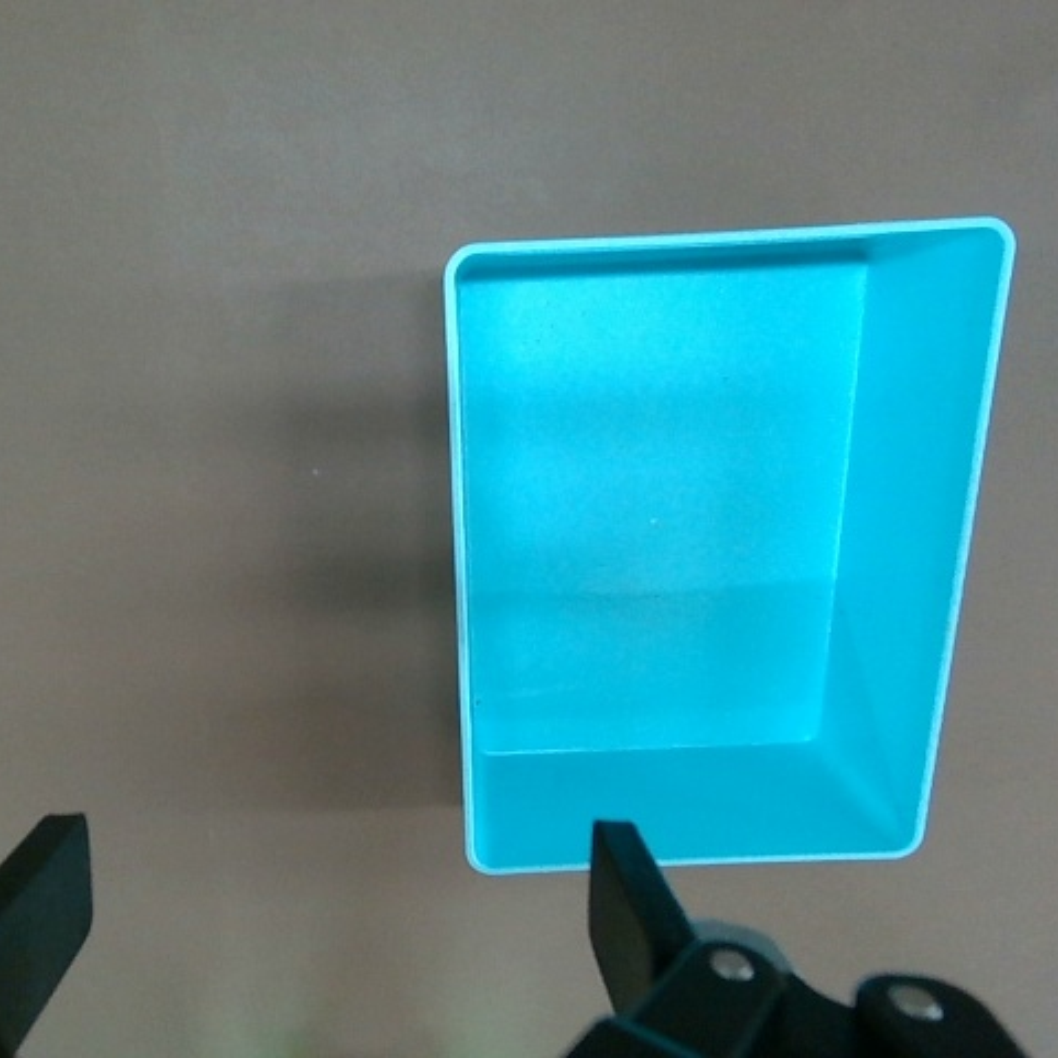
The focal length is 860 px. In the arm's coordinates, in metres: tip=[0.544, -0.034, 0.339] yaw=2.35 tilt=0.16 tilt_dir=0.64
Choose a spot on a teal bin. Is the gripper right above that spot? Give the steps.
Teal bin: at (719, 435)
Where the gripper would land: (391, 478)
Gap right in the image ≈ 0.185 m
Gap up in the image ≈ 0.024 m
Image right, in the arm's axes = (cos(yaw), sin(yaw)) = (cos(2.35), sin(2.35)) = (-0.703, 0.711)
Image up, in the arm's axes = (-sin(yaw), cos(yaw)) = (-0.711, -0.703)
Move = gap right × image right + gap up × image up = 0.185 × (-0.703, 0.711) + 0.024 × (-0.711, -0.703) = (-0.147, 0.115) m
Goal = tip + move = (0.544, -0.034) + (-0.147, 0.115) = (0.397, 0.081) m
Length of the move = √((-0.147)² + 0.115²) = 0.187 m
Lined up (within 0.02 m)? 0.187 ≥ 0.02, so no
